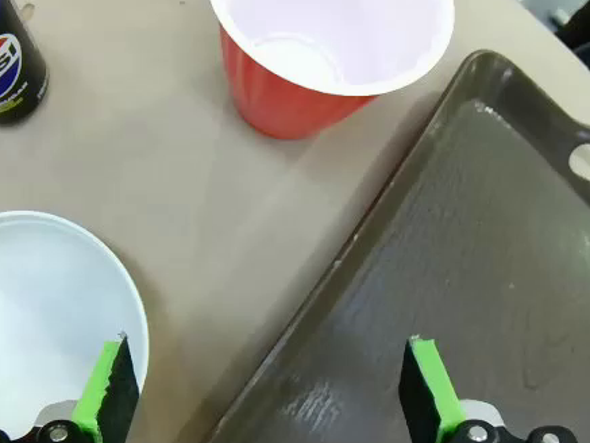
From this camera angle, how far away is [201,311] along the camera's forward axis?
0.244 meters

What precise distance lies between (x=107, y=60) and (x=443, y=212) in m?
0.213

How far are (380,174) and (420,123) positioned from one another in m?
0.044

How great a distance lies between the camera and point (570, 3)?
143.1cm

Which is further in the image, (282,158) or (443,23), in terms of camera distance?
(282,158)

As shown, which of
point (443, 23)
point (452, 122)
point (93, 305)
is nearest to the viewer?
point (443, 23)

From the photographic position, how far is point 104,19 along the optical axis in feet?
0.842

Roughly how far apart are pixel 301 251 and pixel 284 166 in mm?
47

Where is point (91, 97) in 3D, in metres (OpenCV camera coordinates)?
(-0.112, -0.068, 0.249)

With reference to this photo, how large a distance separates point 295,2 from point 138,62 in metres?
0.094

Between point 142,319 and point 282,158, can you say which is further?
point 282,158

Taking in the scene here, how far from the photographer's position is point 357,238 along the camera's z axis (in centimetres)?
24.0

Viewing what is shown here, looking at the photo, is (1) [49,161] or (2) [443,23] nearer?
(2) [443,23]

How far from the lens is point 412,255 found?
0.269 meters

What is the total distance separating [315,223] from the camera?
0.263m

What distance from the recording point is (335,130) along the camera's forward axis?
0.274m

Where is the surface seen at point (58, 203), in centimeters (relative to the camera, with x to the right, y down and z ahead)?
(-12.4, -0.9, 23.8)

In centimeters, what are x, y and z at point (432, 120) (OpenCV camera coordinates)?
(7.6, -5.5, 25.9)

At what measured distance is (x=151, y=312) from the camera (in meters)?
0.239

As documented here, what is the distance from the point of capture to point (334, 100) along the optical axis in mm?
172

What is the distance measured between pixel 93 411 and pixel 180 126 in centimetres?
18.7

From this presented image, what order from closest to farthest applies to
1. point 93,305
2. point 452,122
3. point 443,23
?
point 443,23 < point 93,305 < point 452,122

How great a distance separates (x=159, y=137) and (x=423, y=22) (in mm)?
147
